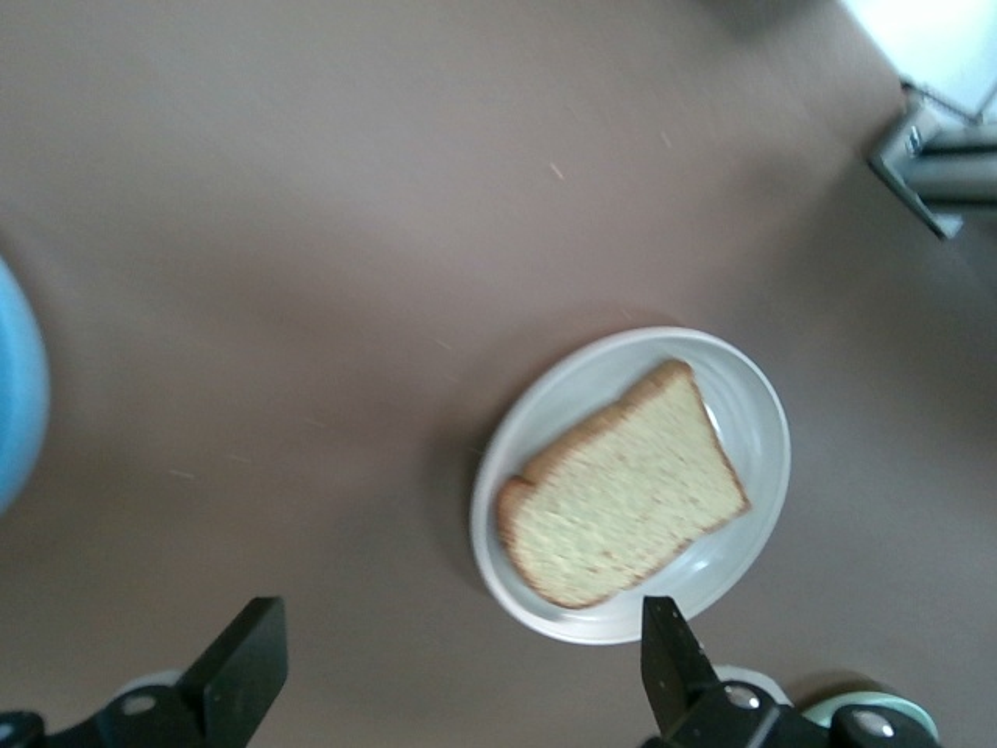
* **gripper advance to level with the bread:** 20 cm
* **end-effector offset to the plate @ column 597, row 373:** right 6 cm, up 5 cm, forward 18 cm
* **the bread side relative to gripper (left/right):** right
